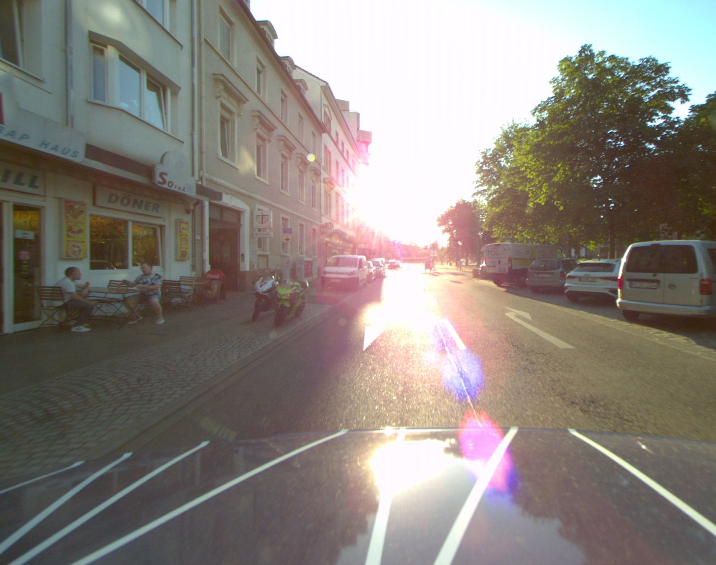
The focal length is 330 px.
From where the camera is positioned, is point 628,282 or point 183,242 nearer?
point 628,282

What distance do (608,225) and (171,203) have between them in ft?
57.7

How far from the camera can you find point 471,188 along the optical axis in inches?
1787

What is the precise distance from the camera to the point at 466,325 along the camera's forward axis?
8.26m

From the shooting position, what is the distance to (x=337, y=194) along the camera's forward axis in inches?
1248

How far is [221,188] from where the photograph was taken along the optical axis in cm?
1288

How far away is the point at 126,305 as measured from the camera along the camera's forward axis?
26.2 feet

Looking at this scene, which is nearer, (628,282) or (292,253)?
(628,282)

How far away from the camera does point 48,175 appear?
704cm

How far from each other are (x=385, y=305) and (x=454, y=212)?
64534 millimetres

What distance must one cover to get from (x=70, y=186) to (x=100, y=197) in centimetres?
67

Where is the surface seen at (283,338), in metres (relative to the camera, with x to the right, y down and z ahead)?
(-1.55, 1.19, 7.53)

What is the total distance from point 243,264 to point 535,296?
12.4 meters

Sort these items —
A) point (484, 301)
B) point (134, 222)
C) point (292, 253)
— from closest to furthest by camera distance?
point (134, 222) → point (484, 301) → point (292, 253)

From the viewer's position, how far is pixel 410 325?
8538 mm

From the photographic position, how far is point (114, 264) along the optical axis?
1122 cm

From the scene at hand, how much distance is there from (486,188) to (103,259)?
4393 cm

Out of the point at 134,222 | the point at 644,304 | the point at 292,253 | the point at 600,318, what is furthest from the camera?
the point at 292,253

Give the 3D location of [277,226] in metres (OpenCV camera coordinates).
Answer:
(-4.10, -2.99, 18.04)

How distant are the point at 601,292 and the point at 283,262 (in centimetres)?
1416

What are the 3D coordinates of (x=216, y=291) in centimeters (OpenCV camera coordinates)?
(-438, 24, 1126)

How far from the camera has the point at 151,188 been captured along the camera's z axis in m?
8.28

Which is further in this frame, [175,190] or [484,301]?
[484,301]
